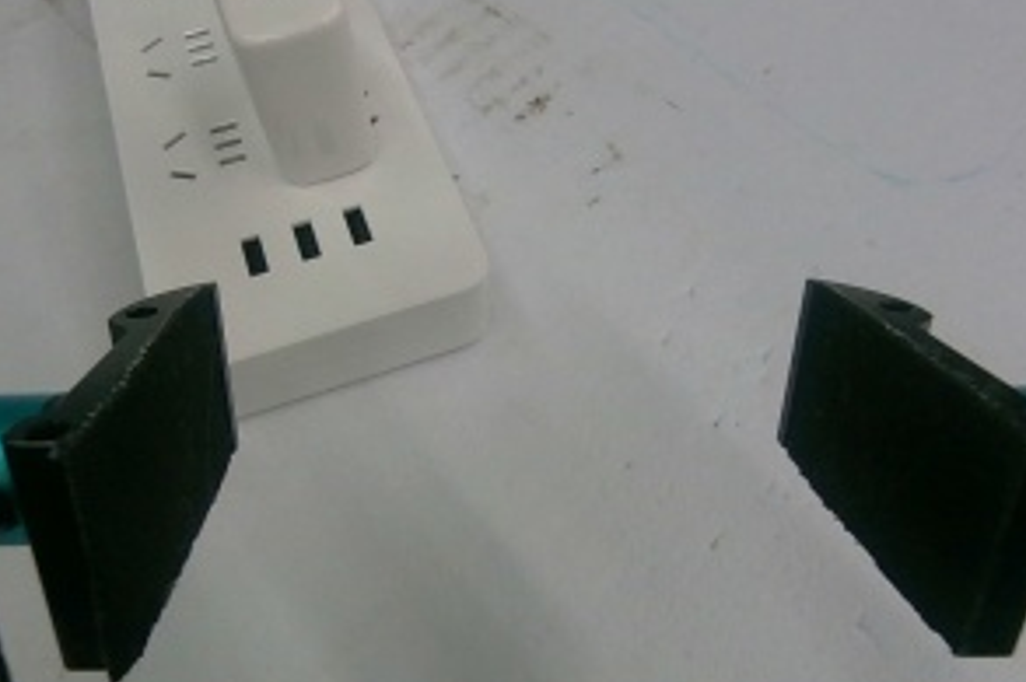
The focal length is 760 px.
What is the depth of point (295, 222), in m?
0.203
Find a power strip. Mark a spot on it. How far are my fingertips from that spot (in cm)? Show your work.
Where the fingertips would meet: at (507, 414), depth ≈ 11.2 cm
Power strip: at (295, 204), depth ≈ 20.6 cm
Ahead = object depth - fingertip depth = 20.6 - 11.2 = 9.4 cm
Right of the fingertips ≈ -5.0 cm
Down from the fingertips ≈ -5.1 cm
Straight-line distance = √(ahead² + right² + down²) = √(9.4² + (-5.0)² + (-5.1)²) = 11.8 cm
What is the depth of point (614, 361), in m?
0.215
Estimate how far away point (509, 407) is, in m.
0.210
